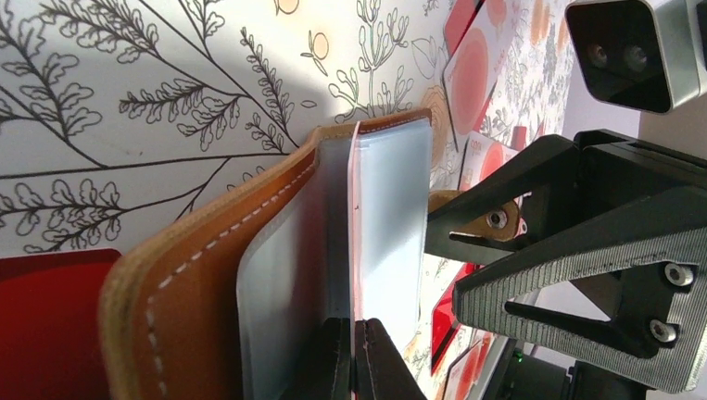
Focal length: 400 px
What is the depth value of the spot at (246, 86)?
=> Approximately 8.9 centimetres
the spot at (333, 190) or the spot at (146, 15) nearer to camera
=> The spot at (146, 15)
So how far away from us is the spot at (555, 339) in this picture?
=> Approximately 13.4 centimetres
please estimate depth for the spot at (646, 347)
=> Approximately 13.3 centimetres
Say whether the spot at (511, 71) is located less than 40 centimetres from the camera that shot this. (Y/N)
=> Y
